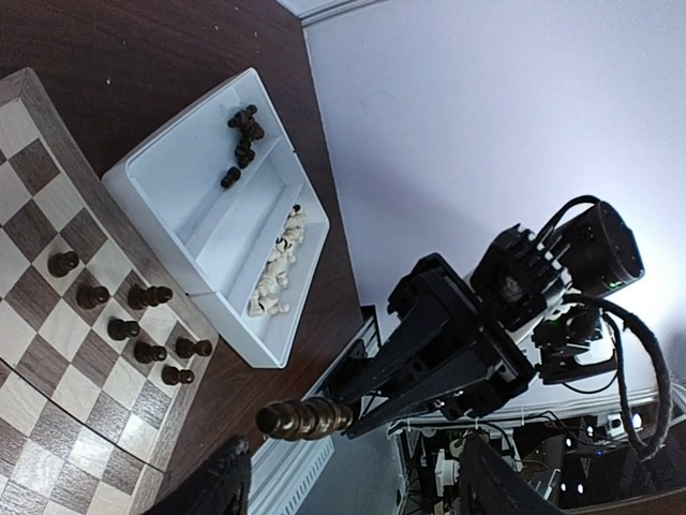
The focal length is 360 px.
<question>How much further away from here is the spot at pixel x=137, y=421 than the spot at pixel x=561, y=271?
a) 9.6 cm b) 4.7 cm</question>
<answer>a) 9.6 cm</answer>
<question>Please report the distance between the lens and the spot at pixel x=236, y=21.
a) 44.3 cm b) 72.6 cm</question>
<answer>a) 44.3 cm</answer>
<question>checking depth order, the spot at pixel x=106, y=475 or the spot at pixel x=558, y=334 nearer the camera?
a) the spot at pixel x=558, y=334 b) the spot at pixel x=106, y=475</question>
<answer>b) the spot at pixel x=106, y=475</answer>
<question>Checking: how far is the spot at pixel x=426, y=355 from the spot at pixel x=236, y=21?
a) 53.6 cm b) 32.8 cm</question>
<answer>a) 53.6 cm</answer>
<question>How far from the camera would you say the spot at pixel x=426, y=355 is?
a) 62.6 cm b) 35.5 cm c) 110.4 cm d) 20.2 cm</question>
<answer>d) 20.2 cm</answer>
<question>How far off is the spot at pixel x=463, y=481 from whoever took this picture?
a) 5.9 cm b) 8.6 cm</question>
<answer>b) 8.6 cm</answer>
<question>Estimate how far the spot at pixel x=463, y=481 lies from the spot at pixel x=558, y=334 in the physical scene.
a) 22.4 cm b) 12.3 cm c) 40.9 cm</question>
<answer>a) 22.4 cm</answer>
